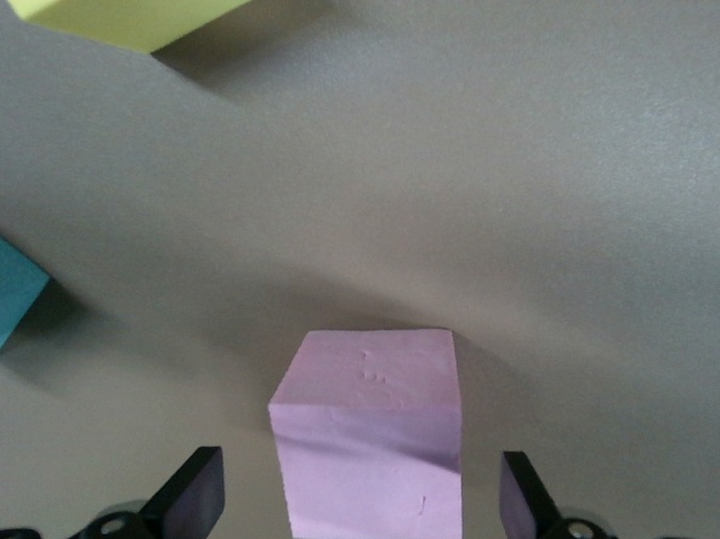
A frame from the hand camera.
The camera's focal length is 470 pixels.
remaining TCP advance to the light blue block near x=22, y=279 ... 0.040 meters
the pink block near x=366, y=406 lateral offset from jaws ... Right: 0.002 meters
fingertip-to-yellow block near x=139, y=24 lateral offset ... Left: 0.069 meters
the light blue block near x=22, y=279 sideways distance from gripper ... Left: 0.148 meters
the pink block near x=366, y=406 offset above or below gripper aim (wrist camera) ... Up: 0.027 meters
